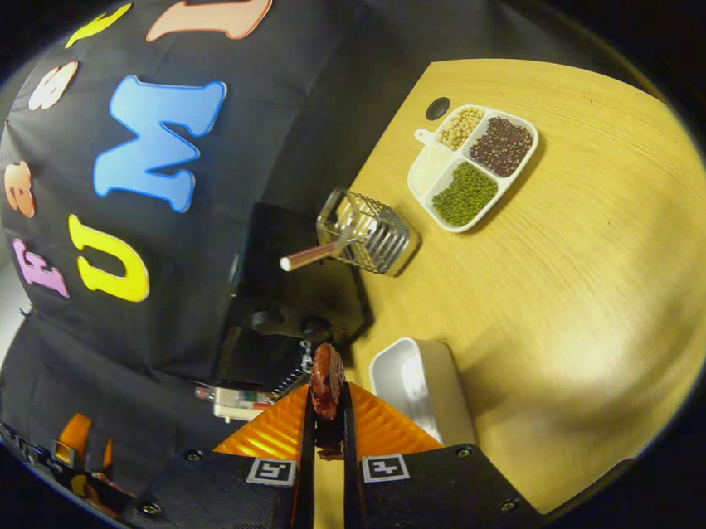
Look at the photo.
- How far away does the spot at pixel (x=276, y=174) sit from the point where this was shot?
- Approximately 49.8 cm.
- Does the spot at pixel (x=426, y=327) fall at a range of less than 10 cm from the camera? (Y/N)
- N
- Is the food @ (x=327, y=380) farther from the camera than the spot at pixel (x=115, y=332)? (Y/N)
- N
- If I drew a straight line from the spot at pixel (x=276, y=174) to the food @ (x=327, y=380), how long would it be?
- About 49.4 cm, straight-line.
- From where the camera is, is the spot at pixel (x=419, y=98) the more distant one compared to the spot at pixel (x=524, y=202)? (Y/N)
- Y
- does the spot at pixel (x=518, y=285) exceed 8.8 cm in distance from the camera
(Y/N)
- Y
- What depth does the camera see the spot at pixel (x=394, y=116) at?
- About 43.9 cm.
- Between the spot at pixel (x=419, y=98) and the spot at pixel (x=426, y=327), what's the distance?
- Around 42.3 cm, point to point.
